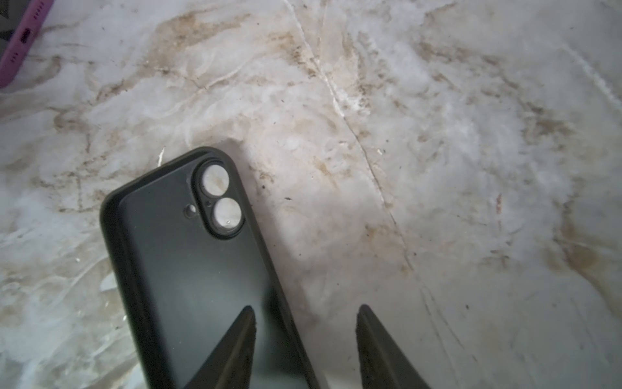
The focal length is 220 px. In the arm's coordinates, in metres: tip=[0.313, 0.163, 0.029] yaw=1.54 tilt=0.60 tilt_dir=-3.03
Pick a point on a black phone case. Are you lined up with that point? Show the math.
Black phone case: at (191, 274)
Where the gripper would land if lowered vertically: (307, 305)
Error right in the picture ≈ -0.061 m
Error up in the picture ≈ 0.013 m
Picture right, in the arm's axes = (cos(yaw), sin(yaw)) = (cos(1.54), sin(1.54)) = (0.031, 1.000)
Picture up, in the arm's axes = (-sin(yaw), cos(yaw)) = (-1.000, 0.031)
Move = error right × picture right + error up × picture up = -0.061 × (0.031, 1.000) + 0.013 × (-1.000, 0.031) = (-0.015, -0.061) m
Goal = tip + move = (0.313, 0.163) + (-0.015, -0.061) = (0.298, 0.102) m
Distance to move = √((-0.015)² + (-0.061)²) = 0.063 m
Lined up (within 0.02 m)? 0.063 ≥ 0.02, so no
